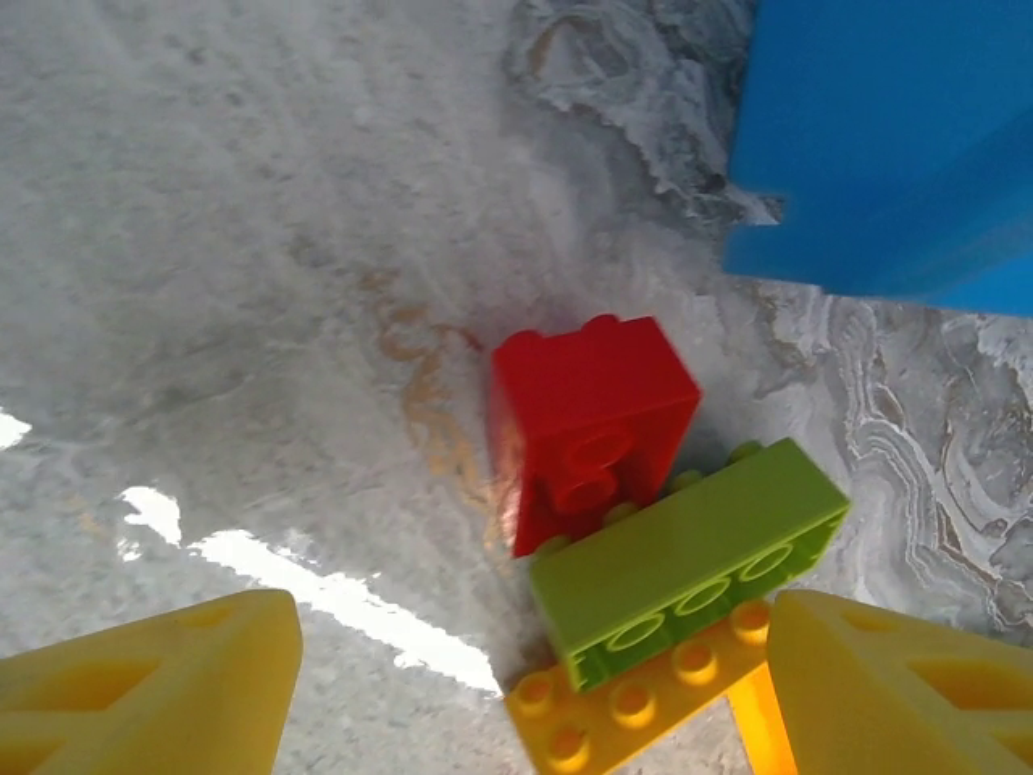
Q: If every pixel's x were replaced by width minus x, which side would the lime green flat brick near 686,557 land on, right or left?
A: Left.
Q: Of the two upright gridlines in a rule-of-thirds overlay, which one, right or left, is closer to the lime green flat brick near 686,557?
A: Right.
